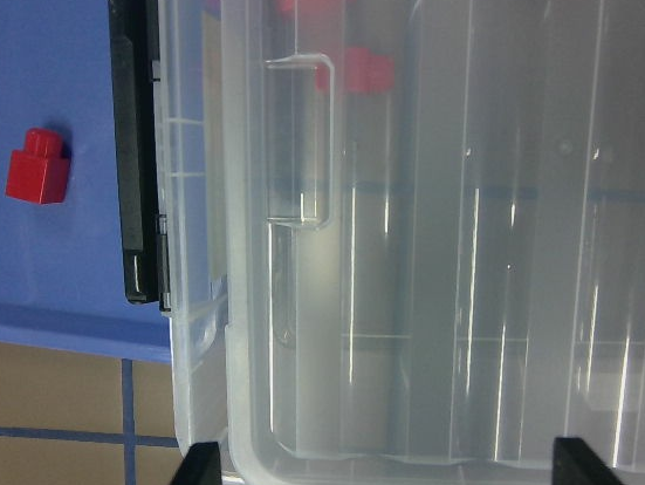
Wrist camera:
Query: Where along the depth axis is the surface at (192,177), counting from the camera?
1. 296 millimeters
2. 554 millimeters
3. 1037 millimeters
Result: 1. 296 millimeters
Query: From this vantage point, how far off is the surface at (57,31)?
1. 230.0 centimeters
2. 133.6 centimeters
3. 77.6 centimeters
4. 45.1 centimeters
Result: 4. 45.1 centimeters
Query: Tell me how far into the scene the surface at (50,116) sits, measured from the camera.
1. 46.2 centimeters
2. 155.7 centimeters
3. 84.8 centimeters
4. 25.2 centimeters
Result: 1. 46.2 centimeters
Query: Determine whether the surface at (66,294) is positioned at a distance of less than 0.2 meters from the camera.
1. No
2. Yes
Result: 1. No
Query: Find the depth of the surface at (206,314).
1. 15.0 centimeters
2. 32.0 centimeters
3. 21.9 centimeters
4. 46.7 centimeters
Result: 2. 32.0 centimeters
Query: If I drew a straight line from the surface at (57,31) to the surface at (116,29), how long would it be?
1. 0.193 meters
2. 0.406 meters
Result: 1. 0.193 meters
